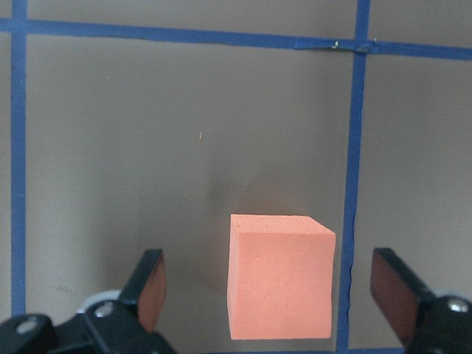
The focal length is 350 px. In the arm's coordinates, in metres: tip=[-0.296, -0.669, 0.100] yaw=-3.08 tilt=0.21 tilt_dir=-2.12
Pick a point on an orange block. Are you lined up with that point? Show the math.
Orange block: at (281, 254)
Where the gripper would land: (255, 241)
Gap right in the picture ≈ 0.014 m
Gap up in the picture ≈ -0.009 m
Picture right, in the arm's axes = (cos(yaw), sin(yaw)) = (cos(-3.08), sin(-3.08)) = (-0.998, -0.062)
Picture up, in the arm's axes = (-sin(yaw), cos(yaw)) = (0.062, -0.998)
Move = gap right × picture right + gap up × picture up = 0.014 × (-0.998, -0.062) + (-0.009) × (0.062, -0.998) = (-0.015, 0.008) m
Goal = tip + move = (-0.296, -0.669) + (-0.015, 0.008) = (-0.311, -0.661) m
Length of the move = √((-0.015)² + 0.008²) = 0.017 m
Lined up (within 0.02 m)? 0.017 < 0.02, so yes
